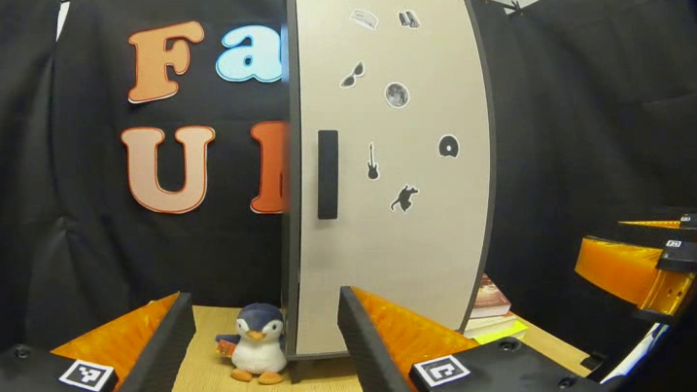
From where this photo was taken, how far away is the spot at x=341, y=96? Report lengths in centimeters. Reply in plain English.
The spot at x=341, y=96 lies at roughly 46.7 cm from the camera.

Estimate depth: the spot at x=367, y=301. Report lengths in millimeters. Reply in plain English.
In camera coordinates, the spot at x=367, y=301 has a depth of 151 mm.

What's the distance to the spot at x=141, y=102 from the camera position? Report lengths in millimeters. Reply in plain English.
The estimated depth of the spot at x=141, y=102 from the camera is 808 mm.

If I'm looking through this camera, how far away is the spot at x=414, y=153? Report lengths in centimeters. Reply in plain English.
The spot at x=414, y=153 is at a depth of 50.4 cm.

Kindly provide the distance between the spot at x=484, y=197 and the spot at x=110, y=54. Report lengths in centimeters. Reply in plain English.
Straight-line distance, the spot at x=484, y=197 to the spot at x=110, y=54: 124.4 cm.

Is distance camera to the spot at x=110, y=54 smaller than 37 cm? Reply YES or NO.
NO

